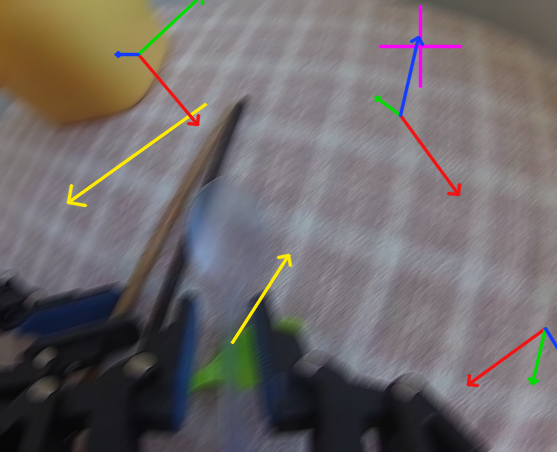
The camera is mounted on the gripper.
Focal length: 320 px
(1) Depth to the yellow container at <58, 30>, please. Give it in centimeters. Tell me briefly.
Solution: 12.2 centimetres, roughly.
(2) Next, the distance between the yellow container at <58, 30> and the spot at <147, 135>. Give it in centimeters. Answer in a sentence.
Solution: That's roughly 9.0 centimetres.
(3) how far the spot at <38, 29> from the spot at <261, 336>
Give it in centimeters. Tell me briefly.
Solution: Around 18.8 centimetres, point to point.
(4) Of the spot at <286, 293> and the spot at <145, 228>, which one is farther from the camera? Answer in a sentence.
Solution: The spot at <145, 228> is further away.
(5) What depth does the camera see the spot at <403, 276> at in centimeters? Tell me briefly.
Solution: Around 12.6 centimetres.
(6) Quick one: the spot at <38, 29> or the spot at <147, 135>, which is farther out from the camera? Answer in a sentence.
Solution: The spot at <147, 135> is more distant.
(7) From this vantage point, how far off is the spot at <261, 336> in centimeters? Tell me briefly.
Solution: Maybe 9.5 centimetres.
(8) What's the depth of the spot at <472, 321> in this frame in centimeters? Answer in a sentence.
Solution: The camera is 11.2 centimetres from the spot at <472, 321>.
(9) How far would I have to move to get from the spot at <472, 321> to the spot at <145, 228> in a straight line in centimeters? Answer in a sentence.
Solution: I'd say 16.5 centimetres.
